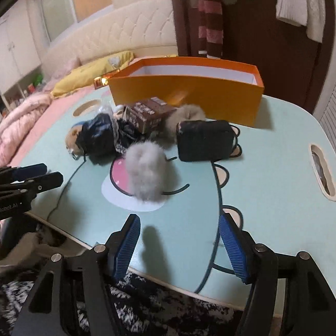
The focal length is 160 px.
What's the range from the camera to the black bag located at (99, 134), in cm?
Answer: around 16.8 centimetres
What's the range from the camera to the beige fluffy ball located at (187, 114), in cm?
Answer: around 18.7 centimetres
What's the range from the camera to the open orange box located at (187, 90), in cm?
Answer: around 20.2 centimetres
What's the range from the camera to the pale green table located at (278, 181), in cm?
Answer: around 14.4 centimetres
